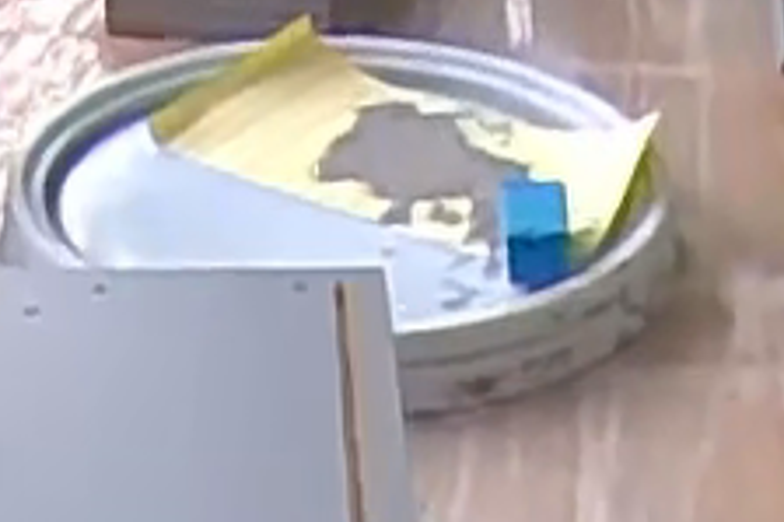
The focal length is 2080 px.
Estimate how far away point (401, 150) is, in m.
0.946
